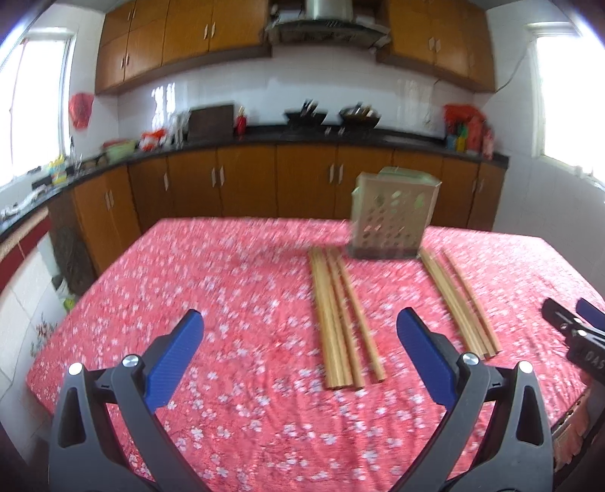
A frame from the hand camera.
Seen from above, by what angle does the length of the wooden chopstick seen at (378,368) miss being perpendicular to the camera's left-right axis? 5 degrees
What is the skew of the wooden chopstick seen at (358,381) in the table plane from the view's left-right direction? 88 degrees
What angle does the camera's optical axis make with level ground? 29 degrees
